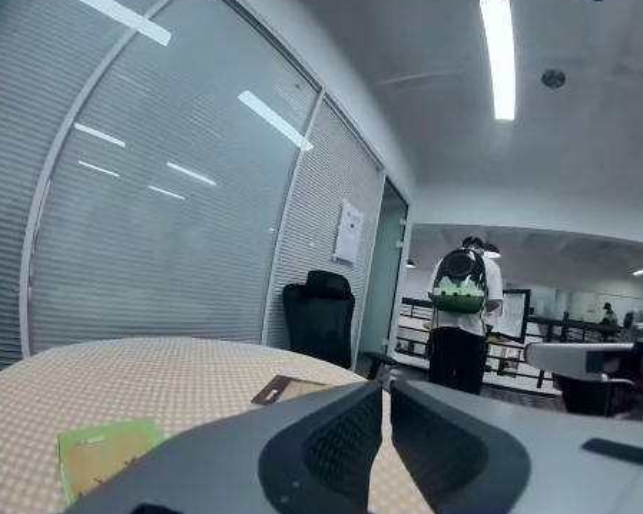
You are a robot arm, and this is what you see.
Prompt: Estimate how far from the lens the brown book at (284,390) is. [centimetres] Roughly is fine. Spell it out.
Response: forty-eight centimetres

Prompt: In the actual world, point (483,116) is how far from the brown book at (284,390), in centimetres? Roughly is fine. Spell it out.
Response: three hundred ten centimetres

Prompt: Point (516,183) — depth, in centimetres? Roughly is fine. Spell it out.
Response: two hundred three centimetres

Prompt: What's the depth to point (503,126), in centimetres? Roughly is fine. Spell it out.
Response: one hundred eighty-three centimetres

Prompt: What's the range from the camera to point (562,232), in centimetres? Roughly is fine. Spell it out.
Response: one hundred fifty-eight centimetres

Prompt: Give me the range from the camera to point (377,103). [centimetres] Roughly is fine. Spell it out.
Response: one hundred ninety-nine centimetres

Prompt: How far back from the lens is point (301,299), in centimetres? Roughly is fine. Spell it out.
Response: one hundred twenty-nine centimetres

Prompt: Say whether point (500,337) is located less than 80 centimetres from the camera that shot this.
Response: nope

